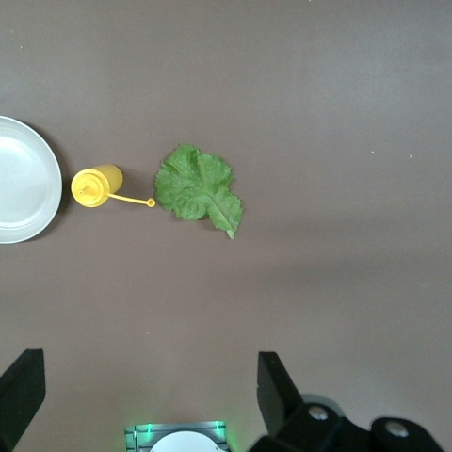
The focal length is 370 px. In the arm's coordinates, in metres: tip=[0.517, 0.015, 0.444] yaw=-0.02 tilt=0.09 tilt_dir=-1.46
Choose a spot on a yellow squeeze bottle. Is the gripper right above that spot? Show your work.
Yellow squeeze bottle: at (97, 185)
Spot straight below the gripper: (165, 208)
Offset right in the image ~ -0.079 m
Offset up in the image ~ 0.051 m
Image right, in the arm's axes = (cos(yaw), sin(yaw)) = (cos(-0.02), sin(-0.02)) = (1.000, -0.020)
Image up, in the arm's axes = (-sin(yaw), cos(yaw)) = (0.020, 1.000)
Move = offset right * image right + offset up * image up = -0.079 * (1.000, -0.020) + 0.051 * (0.020, 1.000) = (-0.078, 0.053) m
New position = tip + move = (0.517, 0.015) + (-0.078, 0.053) = (0.439, 0.068) m
Length of the move = sqrt((-0.078)**2 + 0.053**2) = 0.094 m
Lined up (within 0.02 m)? 0.094 >= 0.02, so no
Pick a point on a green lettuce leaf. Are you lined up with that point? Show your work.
Green lettuce leaf: at (197, 184)
Spot straight below the gripper: (165, 208)
Offset right in the image ~ 0.051 m
Offset up in the image ~ 0.039 m
Image right, in the arm's axes = (cos(yaw), sin(yaw)) = (cos(-0.02), sin(-0.02)) = (1.000, -0.020)
Image up, in the arm's axes = (-sin(yaw), cos(yaw)) = (0.020, 1.000)
Move = offset right * image right + offset up * image up = 0.051 * (1.000, -0.020) + 0.039 * (0.020, 1.000) = (0.052, 0.038) m
New position = tip + move = (0.517, 0.015) + (0.052, 0.038) = (0.569, 0.053) m
Length of the move = sqrt(0.052**2 + 0.038**2) = 0.064 m
Lined up (within 0.02 m)? 0.064 >= 0.02, so no
